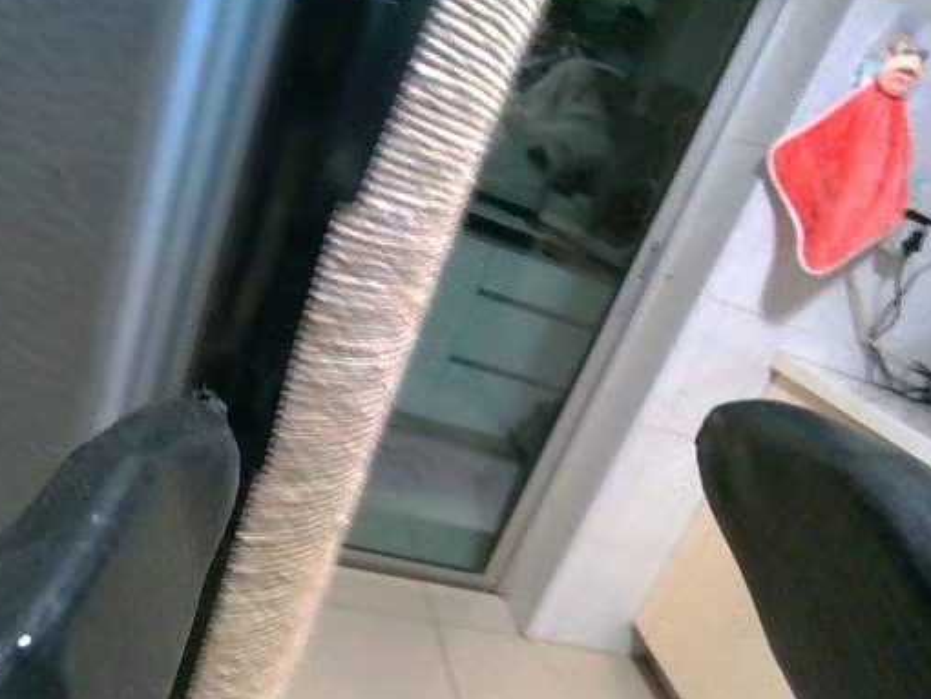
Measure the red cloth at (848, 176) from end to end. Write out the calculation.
Real size ≈ 19.8 cm
Opposite edges: (813, 123), (887, 234)
Size in pixels = √((887 − 813)² + (234 − 123)²) = 133 px
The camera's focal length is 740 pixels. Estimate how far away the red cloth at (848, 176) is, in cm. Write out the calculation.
Depth = focal length × real size / size in pixels = 740 × 19.8 / 133 = 110.2 cm
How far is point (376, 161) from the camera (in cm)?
9.5
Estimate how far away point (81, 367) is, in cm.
11.4
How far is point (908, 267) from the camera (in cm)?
113.4
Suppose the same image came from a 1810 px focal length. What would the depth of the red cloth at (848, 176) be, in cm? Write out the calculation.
Depth = focal length × real size / size in pixels = 1810 × 19.8 / 133 = 269.5 cm
